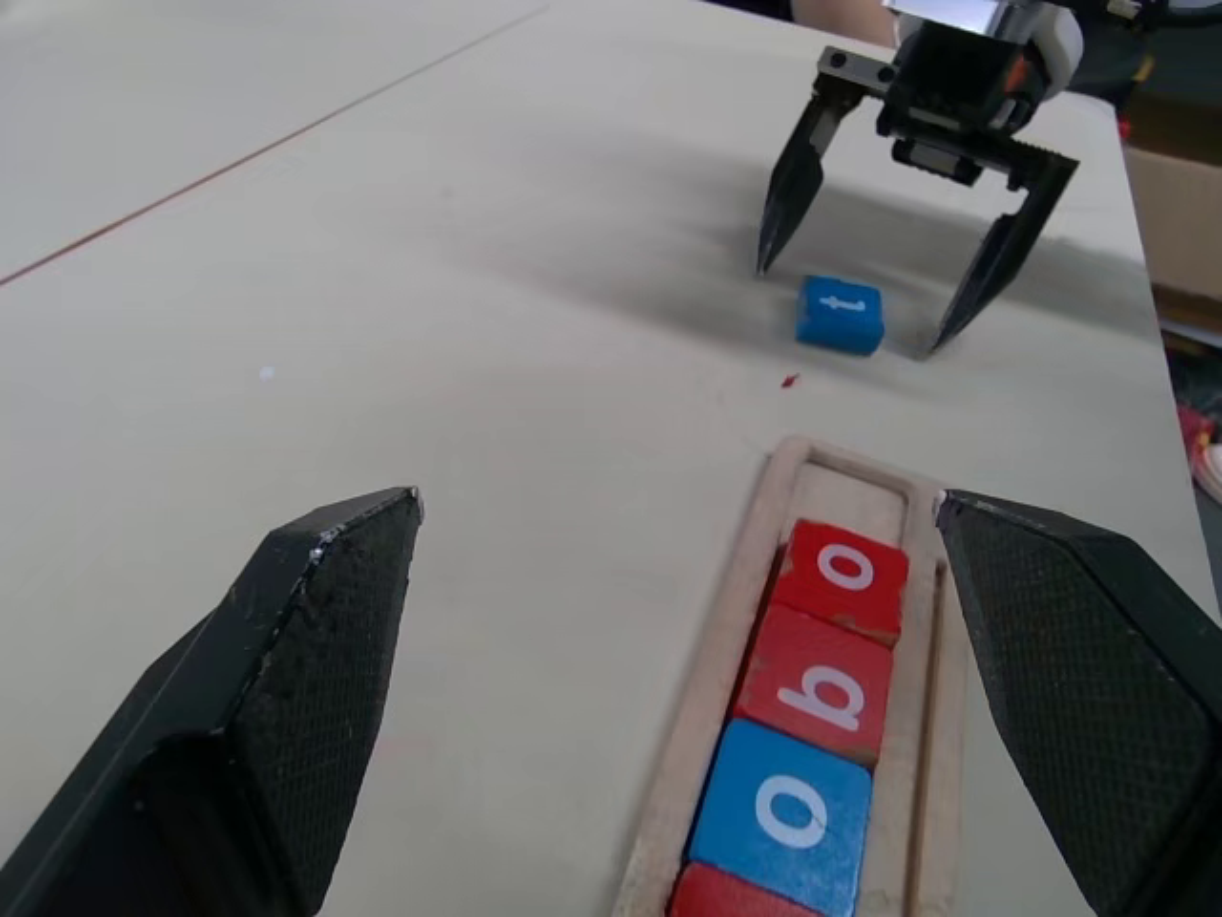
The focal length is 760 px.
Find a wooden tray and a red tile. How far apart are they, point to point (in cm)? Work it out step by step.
Wooden tray: pixel (816, 482), depth ≈ 22.7 cm
Red tile: pixel (842, 577), depth ≈ 19.3 cm
Difference in the image plane ≈ 2.4 cm
Depth difference = 22.7 - 19.3 = 3.4 cm
Distance = sqrt(difference in the image plane^2 + depth difference^2) = sqrt(2.4^2 + 3.4^2) = 4.2 cm
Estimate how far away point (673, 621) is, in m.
0.19
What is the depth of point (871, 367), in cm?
27.1
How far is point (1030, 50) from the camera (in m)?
0.25
